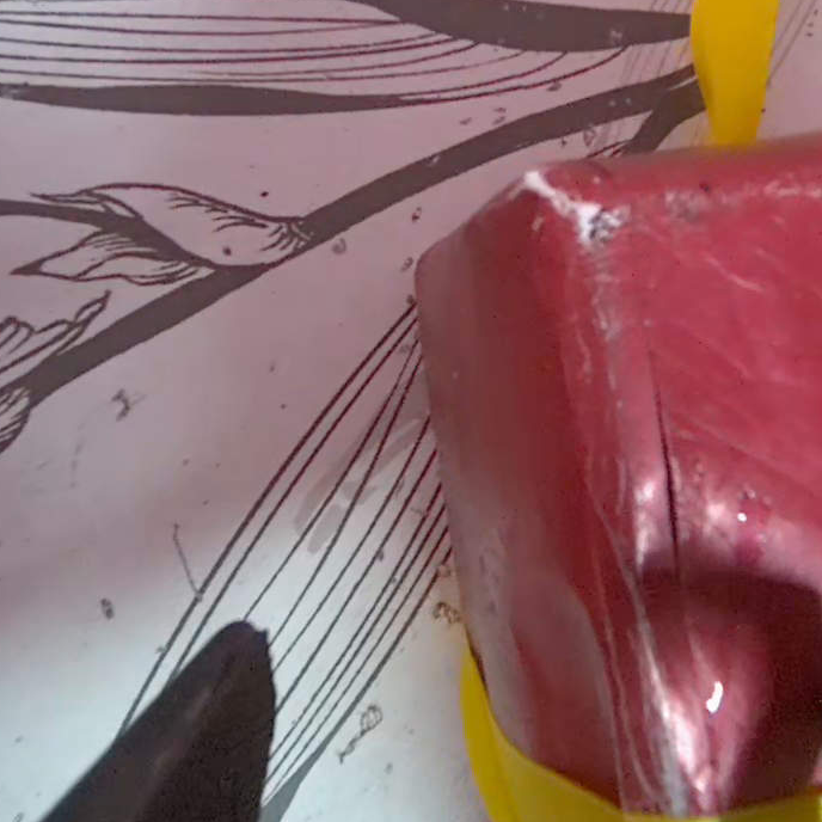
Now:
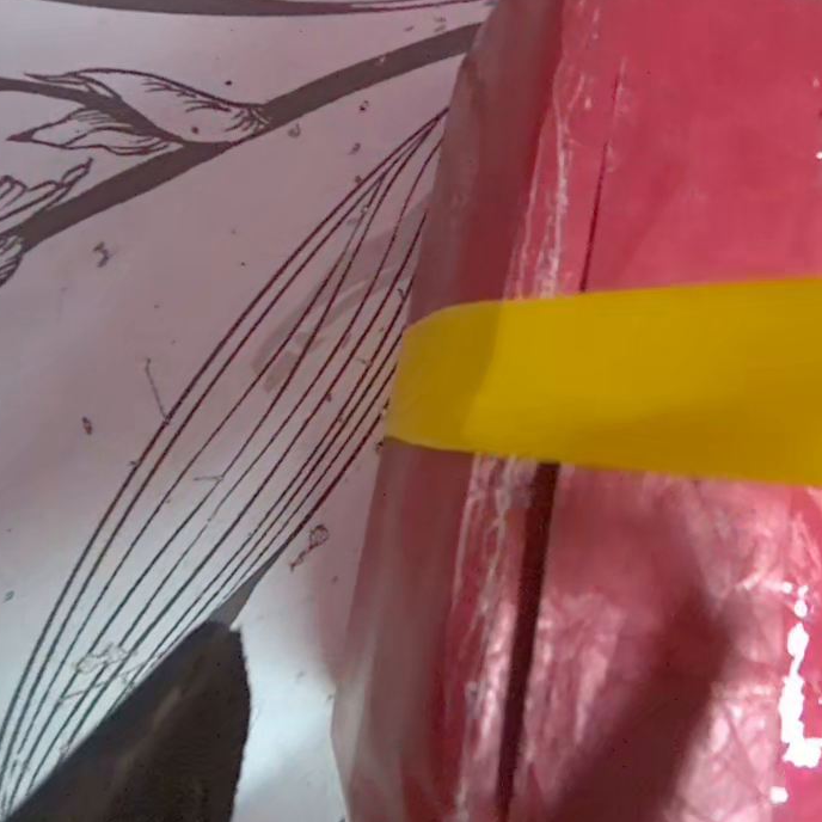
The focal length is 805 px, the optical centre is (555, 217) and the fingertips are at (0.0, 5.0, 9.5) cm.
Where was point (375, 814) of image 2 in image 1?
out of view
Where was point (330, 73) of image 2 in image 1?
[379, 177]
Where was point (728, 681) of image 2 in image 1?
out of view
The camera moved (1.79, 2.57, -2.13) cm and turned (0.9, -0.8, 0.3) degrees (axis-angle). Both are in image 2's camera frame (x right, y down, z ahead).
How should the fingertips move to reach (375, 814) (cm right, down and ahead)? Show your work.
Match in image 1: out of view, so can't triangulate
Estimated depth ≈ 11.0 cm
Right of the camera ≈ -2.4 cm
Down from the camera ≈ 7.7 cm
Offset = (right, down, depth) − fingertips = (-2.4, 7.7, 11.0) − (0.0, 5.0, 9.5) = (-2.4, 2.7, 1.5) cm
Between the fingers? no
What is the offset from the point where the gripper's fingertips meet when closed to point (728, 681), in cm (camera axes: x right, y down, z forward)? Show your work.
Match in image 1: out of view, so can't triangulate
Estimated depth ≈ 10.7 cm
Right of the camera ≈ 2.3 cm
Down from the camera ≈ 5.8 cm
Offset = (right, down, depth) − fingertips = (2.3, 5.8, 10.7) − (0.0, 5.0, 9.5) = (2.3, 0.8, 1.2) cm
Between the fingers? maybe
